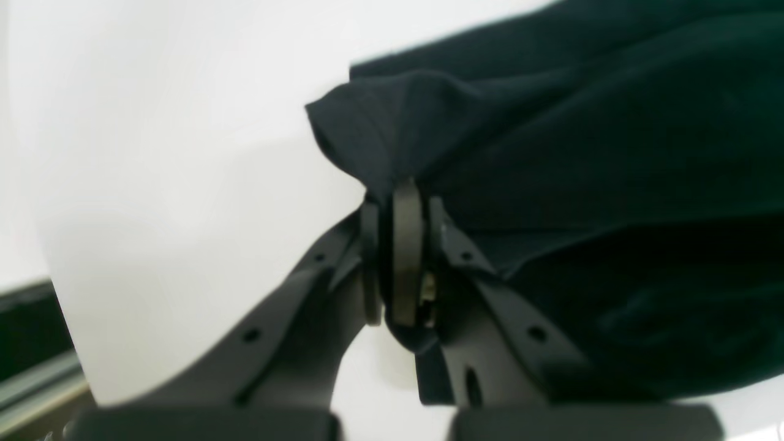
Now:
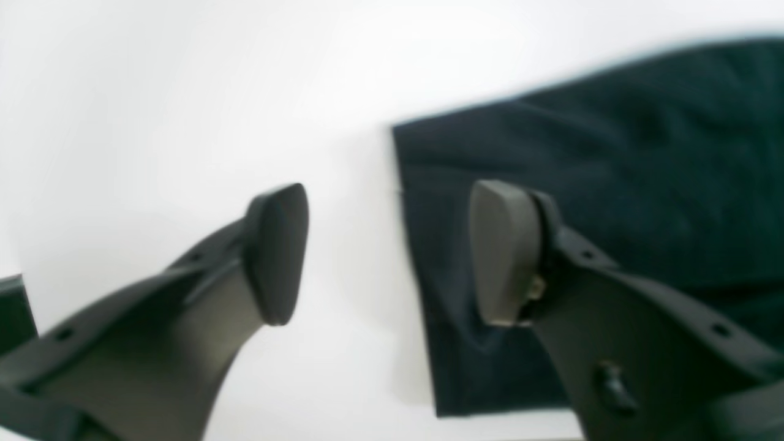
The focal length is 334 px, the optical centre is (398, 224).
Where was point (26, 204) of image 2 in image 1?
[53, 181]
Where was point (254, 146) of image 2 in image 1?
[255, 100]
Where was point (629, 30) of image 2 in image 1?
out of view
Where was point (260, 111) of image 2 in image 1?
[258, 59]
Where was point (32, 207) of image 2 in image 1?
[58, 183]
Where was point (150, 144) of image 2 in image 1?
[153, 109]
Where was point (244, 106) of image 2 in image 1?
[241, 55]
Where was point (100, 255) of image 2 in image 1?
[120, 229]
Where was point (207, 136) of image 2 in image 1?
[207, 94]
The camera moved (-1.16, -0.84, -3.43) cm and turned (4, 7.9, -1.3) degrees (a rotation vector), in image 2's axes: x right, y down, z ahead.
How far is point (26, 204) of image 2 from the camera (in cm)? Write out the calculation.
In image 1: (53, 181)
Lens distortion: too large to triangulate
Depth by eye ≈ 24.7 cm
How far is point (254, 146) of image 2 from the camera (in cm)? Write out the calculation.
In image 1: (255, 100)
Lens distortion: small
Without the rotation = (255, 100) rotated by (-4, -7.9, 1.3) degrees = (204, 114)
Parallax in x = 204 - 254 = -50 px
Pixels from centre = 204 - 398 = -194 px
Depth = (focal length × move right - pixels from centre × move ahead) / parallax = (334 × (-1.16) - (-194) × (-3.43)) / (-50) = (-387.44 - 665.42) / (-50) = -1052.86 / (-50) = 21.1 cm
